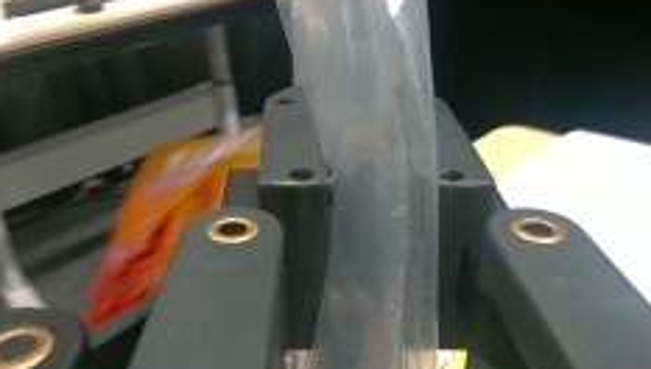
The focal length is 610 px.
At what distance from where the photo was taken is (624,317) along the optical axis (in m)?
0.063

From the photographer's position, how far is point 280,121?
102 millimetres

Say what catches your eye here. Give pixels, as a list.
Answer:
- clear film (356,40)

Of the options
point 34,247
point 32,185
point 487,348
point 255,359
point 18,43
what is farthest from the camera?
point 34,247

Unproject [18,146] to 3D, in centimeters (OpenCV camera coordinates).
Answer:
(-80.0, -9.8, 155.4)

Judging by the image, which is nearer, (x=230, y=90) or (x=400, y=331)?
(x=400, y=331)

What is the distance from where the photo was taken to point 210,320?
6.2 centimetres

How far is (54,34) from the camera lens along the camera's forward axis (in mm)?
1008

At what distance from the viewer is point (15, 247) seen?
180.8cm

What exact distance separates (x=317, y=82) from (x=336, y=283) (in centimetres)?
3.1

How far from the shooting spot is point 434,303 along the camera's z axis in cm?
9.0

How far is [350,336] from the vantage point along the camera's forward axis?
0.095 m

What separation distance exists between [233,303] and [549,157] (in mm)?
618

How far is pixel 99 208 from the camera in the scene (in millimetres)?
2007

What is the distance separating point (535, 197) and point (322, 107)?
511 millimetres

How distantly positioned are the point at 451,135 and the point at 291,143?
27 mm

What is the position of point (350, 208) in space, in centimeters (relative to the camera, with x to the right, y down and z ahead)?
(0.4, 0.4, 9.2)

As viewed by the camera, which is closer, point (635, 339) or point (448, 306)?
point (635, 339)
